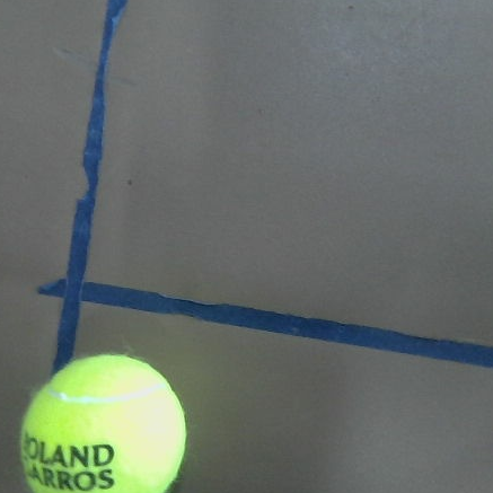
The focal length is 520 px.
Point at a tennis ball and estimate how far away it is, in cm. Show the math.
Position in the image: (104, 429)
Edges: (21, 436), (185, 436)
Span in the image = 185 - 21 = 164 px
Actual span ~ 6.6 cm
Distance from the camera = focal length * actual span / span in the image = 520 * 6.6 / 164 = 20.9 cm
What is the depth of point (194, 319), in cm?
26.1
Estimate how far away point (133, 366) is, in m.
0.227
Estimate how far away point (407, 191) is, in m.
0.252
